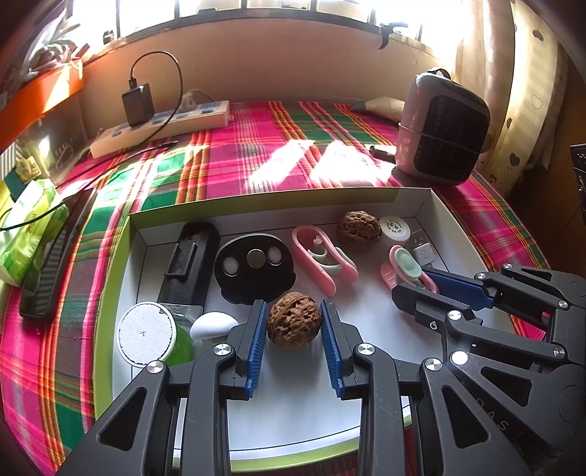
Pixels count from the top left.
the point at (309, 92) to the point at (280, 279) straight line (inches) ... 18.1
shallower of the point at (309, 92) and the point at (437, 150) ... point at (437, 150)
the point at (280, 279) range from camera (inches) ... 5.1
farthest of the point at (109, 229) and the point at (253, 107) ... point at (253, 107)
